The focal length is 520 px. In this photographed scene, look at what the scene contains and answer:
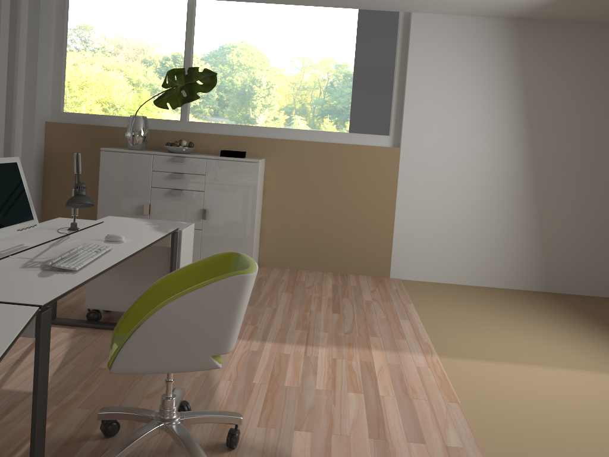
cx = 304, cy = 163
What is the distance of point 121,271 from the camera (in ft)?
11.3

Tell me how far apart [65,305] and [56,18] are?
3.10 meters

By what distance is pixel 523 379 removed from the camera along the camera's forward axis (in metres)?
3.12

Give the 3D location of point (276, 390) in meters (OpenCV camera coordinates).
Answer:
(-0.15, 1.19, 2.76)

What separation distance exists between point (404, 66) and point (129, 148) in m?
2.80

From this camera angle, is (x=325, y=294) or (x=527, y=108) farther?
(x=527, y=108)

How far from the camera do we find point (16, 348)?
302 centimetres

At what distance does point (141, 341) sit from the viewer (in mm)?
1925

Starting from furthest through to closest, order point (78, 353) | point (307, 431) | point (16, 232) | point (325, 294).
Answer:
point (325, 294), point (78, 353), point (16, 232), point (307, 431)

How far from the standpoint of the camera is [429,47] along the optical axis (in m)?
5.11

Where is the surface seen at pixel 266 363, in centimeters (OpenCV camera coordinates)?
(-22, 117, 307)

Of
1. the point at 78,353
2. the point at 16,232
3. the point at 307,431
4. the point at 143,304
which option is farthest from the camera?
the point at 78,353

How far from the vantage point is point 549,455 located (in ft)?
7.70

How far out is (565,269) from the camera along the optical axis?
16.9 ft

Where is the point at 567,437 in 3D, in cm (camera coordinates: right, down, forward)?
(126, 131, 251)

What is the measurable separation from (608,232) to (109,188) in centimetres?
483

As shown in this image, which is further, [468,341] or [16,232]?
[468,341]

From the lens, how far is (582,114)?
5057mm

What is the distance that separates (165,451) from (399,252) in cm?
343

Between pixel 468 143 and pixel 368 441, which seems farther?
pixel 468 143

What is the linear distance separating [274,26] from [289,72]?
19.4 inches

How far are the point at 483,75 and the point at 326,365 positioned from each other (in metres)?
3.28

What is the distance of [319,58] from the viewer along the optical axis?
17.3 feet
